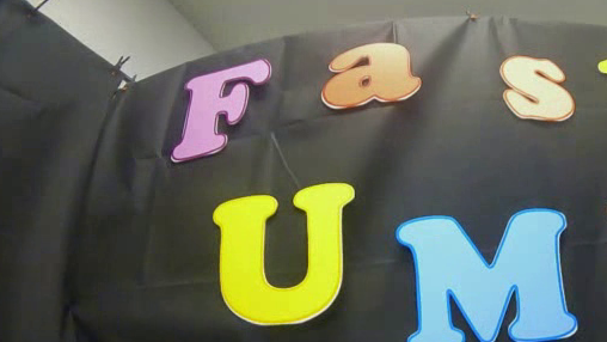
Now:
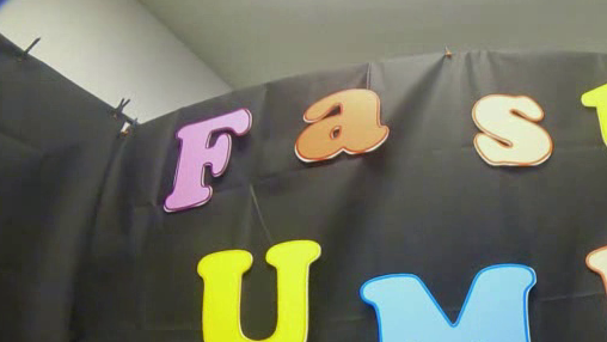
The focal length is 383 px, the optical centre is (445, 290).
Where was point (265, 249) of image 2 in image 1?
[293, 193]
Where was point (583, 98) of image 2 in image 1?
[600, 66]
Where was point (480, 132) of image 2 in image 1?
[509, 87]
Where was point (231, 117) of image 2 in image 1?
[247, 68]
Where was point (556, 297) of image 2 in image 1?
[584, 241]
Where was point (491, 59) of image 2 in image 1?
[513, 24]
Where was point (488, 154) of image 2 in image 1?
[517, 108]
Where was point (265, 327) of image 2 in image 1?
[293, 273]
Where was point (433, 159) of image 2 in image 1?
[463, 110]
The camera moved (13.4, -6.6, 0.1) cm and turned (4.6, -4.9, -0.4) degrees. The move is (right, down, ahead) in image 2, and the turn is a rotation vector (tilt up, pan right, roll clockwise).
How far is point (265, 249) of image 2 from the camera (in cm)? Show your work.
Match in image 1: (293, 193)
Lens distortion: too large to triangulate
Depth ≈ 75.0 cm
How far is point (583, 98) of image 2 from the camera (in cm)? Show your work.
Match in image 1: (600, 66)
Lens distortion: too large to triangulate
Depth ≈ 79.8 cm
